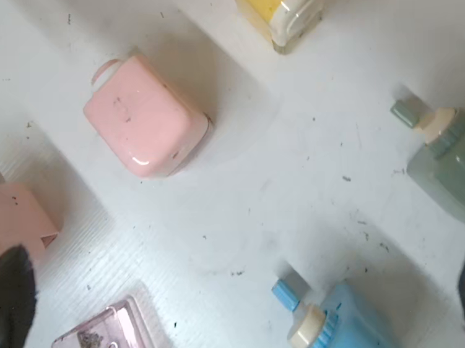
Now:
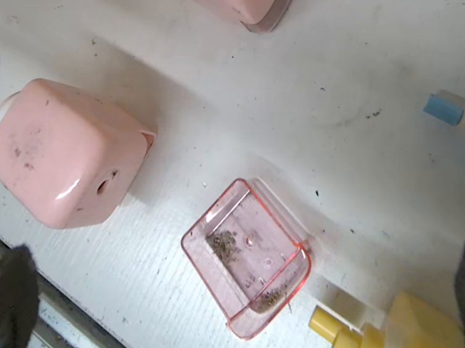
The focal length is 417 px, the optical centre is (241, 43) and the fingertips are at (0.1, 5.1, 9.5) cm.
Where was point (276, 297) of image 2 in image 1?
out of view
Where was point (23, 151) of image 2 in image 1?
out of view
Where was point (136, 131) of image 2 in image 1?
[37, 236]
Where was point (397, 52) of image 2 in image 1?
[270, 226]
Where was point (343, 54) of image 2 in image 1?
[229, 212]
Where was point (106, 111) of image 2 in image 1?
[18, 212]
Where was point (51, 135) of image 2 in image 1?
out of view
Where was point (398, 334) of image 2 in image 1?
out of view
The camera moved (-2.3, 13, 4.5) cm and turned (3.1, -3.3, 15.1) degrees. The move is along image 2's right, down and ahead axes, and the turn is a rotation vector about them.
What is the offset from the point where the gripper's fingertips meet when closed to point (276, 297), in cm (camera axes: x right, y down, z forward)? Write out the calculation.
In image 1: out of view, so can't triangulate
Depth ≈ 24.1 cm
Right of the camera ≈ 2.0 cm
Down from the camera ≈ 13.8 cm
Offset = (right, down, depth) − fingertips = (2.0, 13.8, 24.1) − (0.1, 5.1, 9.5) = (1.9, 8.7, 14.6) cm
Between the fingers? no
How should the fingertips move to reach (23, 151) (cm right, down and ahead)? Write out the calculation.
In image 1: out of view, so can't triangulate
Depth ≈ 21.9 cm
Right of the camera ≈ -11.5 cm
Down from the camera ≈ 5.3 cm
Offset = (right, down, depth) − fingertips = (-11.5, 5.3, 21.9) − (0.1, 5.1, 9.5) = (-11.6, 0.2, 12.4) cm
Between the fingers? no
